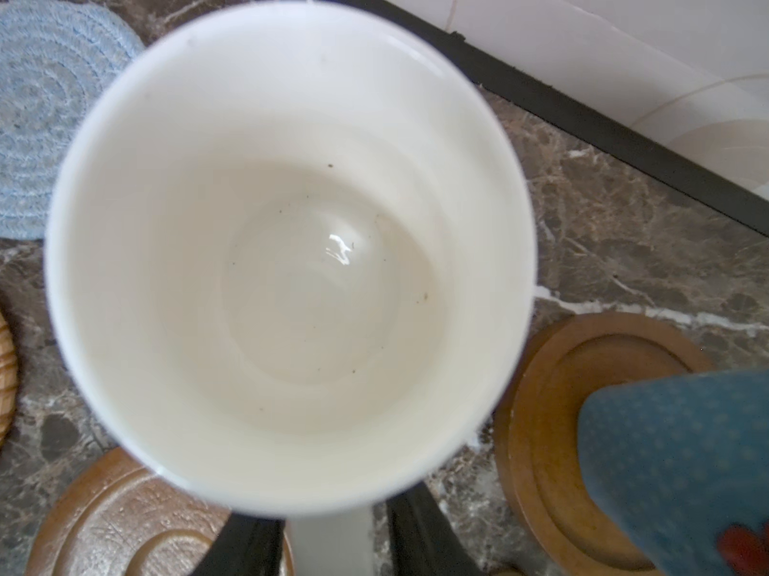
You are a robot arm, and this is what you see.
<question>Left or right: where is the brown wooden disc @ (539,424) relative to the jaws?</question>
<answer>Right, that's it.</answer>
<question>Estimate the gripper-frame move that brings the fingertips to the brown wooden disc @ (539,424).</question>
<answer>Move the gripper 3.5 inches right, 1.0 inches down and 1.4 inches forward.</answer>
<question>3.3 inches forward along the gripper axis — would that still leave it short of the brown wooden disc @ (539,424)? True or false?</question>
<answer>False.</answer>
